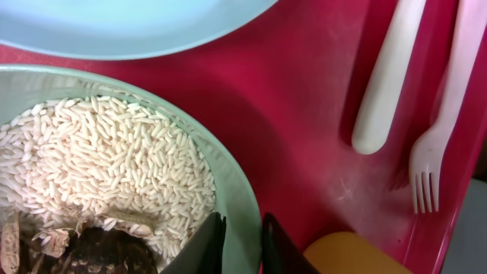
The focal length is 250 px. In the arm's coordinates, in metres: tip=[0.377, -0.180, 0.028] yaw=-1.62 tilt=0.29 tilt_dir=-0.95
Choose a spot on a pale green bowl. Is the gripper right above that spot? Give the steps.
Pale green bowl: at (232, 194)
Going straight down, the gripper lands at: (241, 225)
Gap right in the picture: about -0.001 m
Gap up in the picture: about 0.010 m
Picture right, in the arm's axes = (cos(yaw), sin(yaw)) = (cos(-1.62), sin(-1.62)) = (-0.049, -0.999)
Picture up, in the arm's axes = (-sin(yaw), cos(yaw)) = (0.999, -0.049)
Move = gap right * picture right + gap up * picture up = -0.001 * (-0.049, -0.999) + 0.010 * (0.999, -0.049) = (0.010, 0.001) m
New position = tip + move = (0.377, -0.180) + (0.010, 0.001) = (0.387, -0.179) m
Distance to move = sqrt(0.010^2 + 0.001^2) = 0.010 m
Lined up (within 0.02 m)? 0.010 < 0.02, so yes
